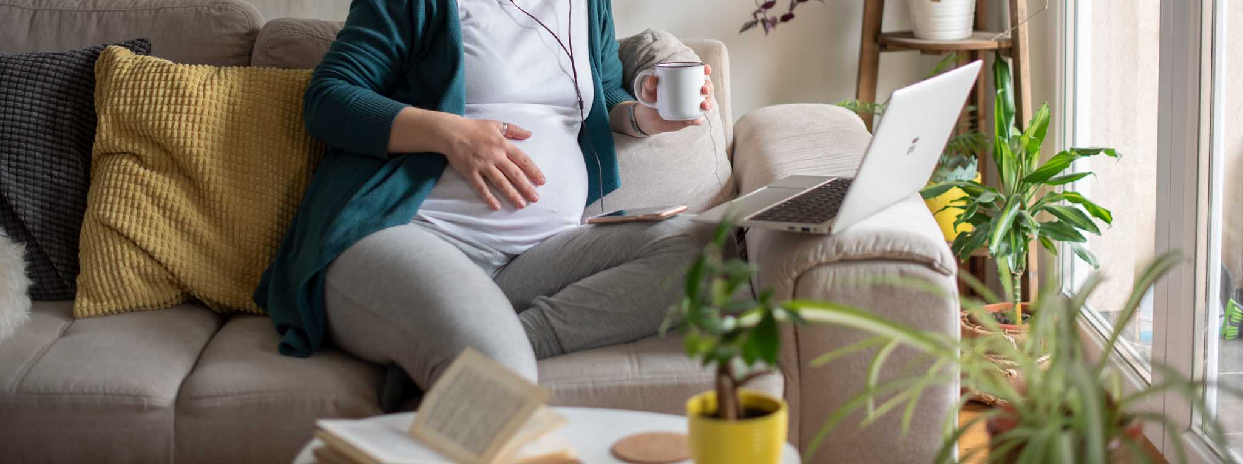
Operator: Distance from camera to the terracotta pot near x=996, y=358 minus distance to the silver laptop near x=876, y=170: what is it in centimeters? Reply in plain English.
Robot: It's 70 centimeters deeper.
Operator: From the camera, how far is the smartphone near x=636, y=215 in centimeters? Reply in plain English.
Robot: Its depth is about 235 centimeters.
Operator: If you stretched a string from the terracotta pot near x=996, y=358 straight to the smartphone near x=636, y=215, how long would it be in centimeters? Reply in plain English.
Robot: Somewhere around 76 centimeters.
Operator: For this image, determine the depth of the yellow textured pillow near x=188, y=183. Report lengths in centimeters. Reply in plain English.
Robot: Depth: 243 centimeters.
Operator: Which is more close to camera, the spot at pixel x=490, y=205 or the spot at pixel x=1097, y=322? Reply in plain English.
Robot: Should be the spot at pixel x=490, y=205.
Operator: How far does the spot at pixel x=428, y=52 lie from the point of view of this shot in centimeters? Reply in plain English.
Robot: That's 242 centimeters.
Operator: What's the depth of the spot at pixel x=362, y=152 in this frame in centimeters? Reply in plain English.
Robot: Close to 234 centimeters.
